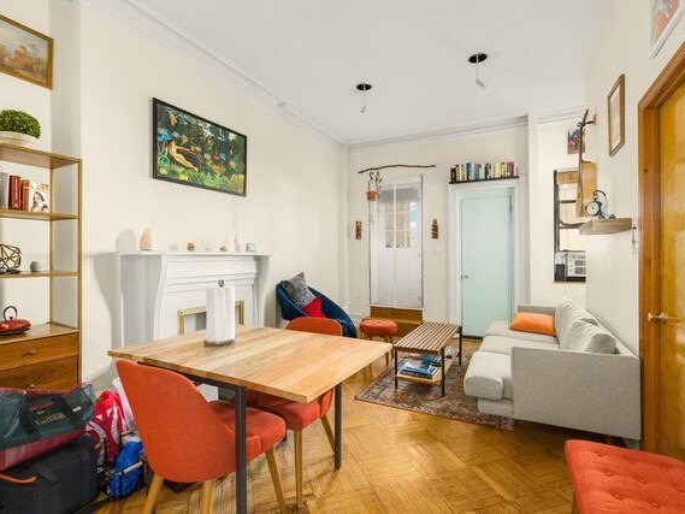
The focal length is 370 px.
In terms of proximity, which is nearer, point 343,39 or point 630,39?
point 630,39

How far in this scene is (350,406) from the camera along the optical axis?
123 inches

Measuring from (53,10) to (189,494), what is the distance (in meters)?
3.35

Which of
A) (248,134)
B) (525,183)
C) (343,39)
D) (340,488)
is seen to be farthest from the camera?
(525,183)

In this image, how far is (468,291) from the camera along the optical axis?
5.55m

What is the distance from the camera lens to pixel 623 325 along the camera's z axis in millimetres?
2500

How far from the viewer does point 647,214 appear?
2.02 m

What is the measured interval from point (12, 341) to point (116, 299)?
34.0 inches

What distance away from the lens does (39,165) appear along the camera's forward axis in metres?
2.51

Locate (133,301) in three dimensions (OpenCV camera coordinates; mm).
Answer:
(-1640, 350, 2912)

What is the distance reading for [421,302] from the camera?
5.86 m

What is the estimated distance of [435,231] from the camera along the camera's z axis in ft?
18.7

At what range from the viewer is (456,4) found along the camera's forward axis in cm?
285

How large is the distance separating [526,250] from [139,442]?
4.95 m

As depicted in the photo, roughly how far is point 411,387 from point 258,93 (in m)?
3.63

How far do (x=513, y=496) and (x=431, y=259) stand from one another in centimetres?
408

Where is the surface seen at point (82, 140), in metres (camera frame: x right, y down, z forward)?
(-1.87, -0.84, 2.68)

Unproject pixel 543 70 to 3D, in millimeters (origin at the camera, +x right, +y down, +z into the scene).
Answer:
(2133, -1976, 3836)

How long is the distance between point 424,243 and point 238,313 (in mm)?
3195

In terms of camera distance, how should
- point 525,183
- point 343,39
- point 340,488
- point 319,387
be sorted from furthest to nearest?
1. point 525,183
2. point 343,39
3. point 340,488
4. point 319,387

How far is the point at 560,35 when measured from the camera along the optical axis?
3233 mm

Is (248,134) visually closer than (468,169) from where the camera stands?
Yes

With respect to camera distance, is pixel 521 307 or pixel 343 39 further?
pixel 521 307
